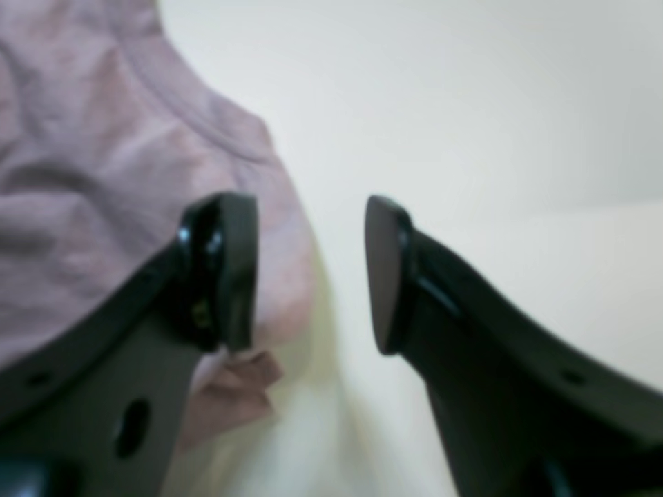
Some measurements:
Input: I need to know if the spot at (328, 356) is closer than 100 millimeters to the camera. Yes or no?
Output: No.
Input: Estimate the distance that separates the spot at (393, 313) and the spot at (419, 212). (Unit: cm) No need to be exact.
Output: Approx. 14 centimeters.
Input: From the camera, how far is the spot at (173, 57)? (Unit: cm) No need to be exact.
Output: Approx. 22 centimeters.
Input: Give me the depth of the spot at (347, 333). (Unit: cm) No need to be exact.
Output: Approx. 20 centimeters.
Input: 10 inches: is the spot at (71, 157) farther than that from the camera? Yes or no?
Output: No.
